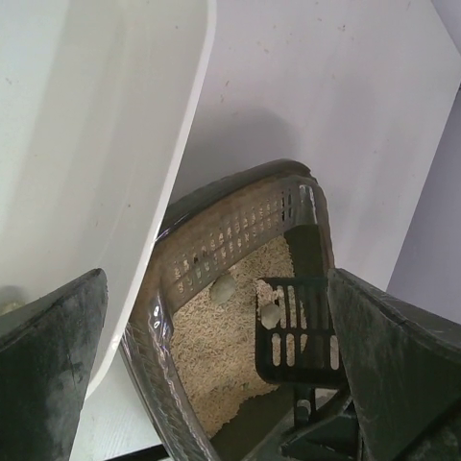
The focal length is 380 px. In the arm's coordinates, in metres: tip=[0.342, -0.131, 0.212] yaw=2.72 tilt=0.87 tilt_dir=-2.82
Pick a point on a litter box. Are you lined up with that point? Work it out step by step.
Litter box: at (271, 201)
Where the gripper would land if lowered straight down: (55, 194)
Gap right in the image ≈ 0.172 m
Gap up in the image ≈ -0.022 m
Image right, in the arm's axes = (cos(yaw), sin(yaw)) = (cos(2.72), sin(2.72)) = (-0.912, 0.409)
Image up, in the arm's axes = (-sin(yaw), cos(yaw)) = (-0.409, -0.912)
Move = gap right × image right + gap up × image up = 0.172 × (-0.912, 0.409) + (-0.022) × (-0.409, -0.912) = (-0.148, 0.090) m
Goal = tip + move = (0.342, -0.131) + (-0.148, 0.090) = (0.194, -0.041) m
Length of the move = √((-0.148)² + 0.090²) = 0.173 m
Lined up (within 0.02 m)? 0.173 ≥ 0.02, so no
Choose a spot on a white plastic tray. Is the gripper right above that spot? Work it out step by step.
White plastic tray: at (53, 110)
Where the gripper would land if lowered straight down: (55, 194)
Gap right in the image ≈ 0.006 m
Gap up in the image ≈ 0.062 m
Image right, in the arm's axes = (cos(yaw), sin(yaw)) = (cos(2.72), sin(2.72)) = (-0.912, 0.409)
Image up, in the arm's axes = (-sin(yaw), cos(yaw)) = (-0.409, -0.912)
Move = gap right × image right + gap up × image up = 0.006 × (-0.912, 0.409) + 0.062 × (-0.409, -0.912) = (-0.031, -0.054) m
Goal = tip + move = (0.342, -0.131) + (-0.031, -0.054) = (0.311, -0.185) m
Length of the move = √((-0.031)² + (-0.054)²) = 0.062 m
Lined up (within 0.02 m)? 0.062 ≥ 0.02, so no
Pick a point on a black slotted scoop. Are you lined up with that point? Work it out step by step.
Black slotted scoop: at (294, 354)
Where the gripper would land if lowered straight down: (55, 194)
Gap right in the image ≈ 0.184 m
Gap up in the image ≈ -0.186 m
Image right, in the arm's axes = (cos(yaw), sin(yaw)) = (cos(2.72), sin(2.72)) = (-0.912, 0.409)
Image up, in the arm's axes = (-sin(yaw), cos(yaw)) = (-0.409, -0.912)
Move = gap right × image right + gap up × image up = 0.184 × (-0.912, 0.409) + (-0.186) × (-0.409, -0.912) = (-0.092, 0.245) m
Goal = tip + move = (0.342, -0.131) + (-0.092, 0.245) = (0.250, 0.114) m
Length of the move = √((-0.092)² + 0.245²) = 0.262 m
Lined up (within 0.02 m)? 0.262 ≥ 0.02, so no
